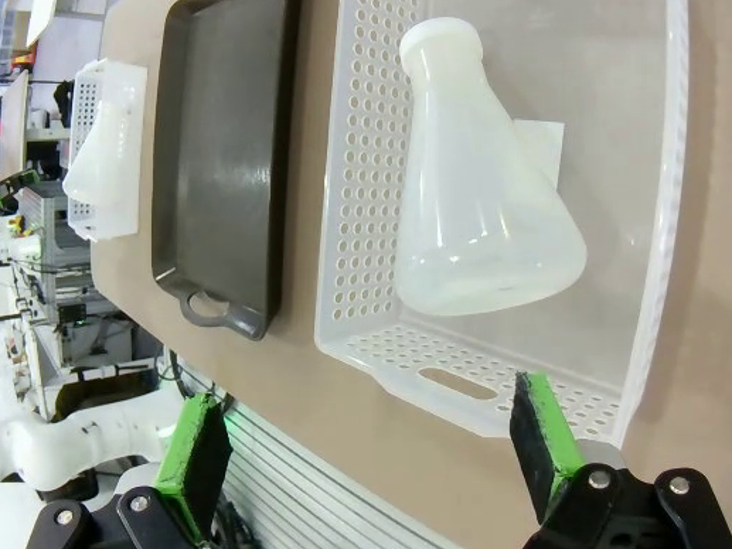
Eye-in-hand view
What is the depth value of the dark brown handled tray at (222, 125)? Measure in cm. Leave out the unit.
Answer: 55.2
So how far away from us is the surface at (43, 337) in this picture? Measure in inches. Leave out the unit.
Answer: 110.8
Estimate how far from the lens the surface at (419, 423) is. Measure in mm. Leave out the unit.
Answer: 390
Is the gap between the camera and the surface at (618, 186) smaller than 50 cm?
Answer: yes
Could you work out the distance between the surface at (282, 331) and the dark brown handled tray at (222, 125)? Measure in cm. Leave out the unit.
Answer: 24.5
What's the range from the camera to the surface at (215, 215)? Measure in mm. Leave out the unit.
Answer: 575
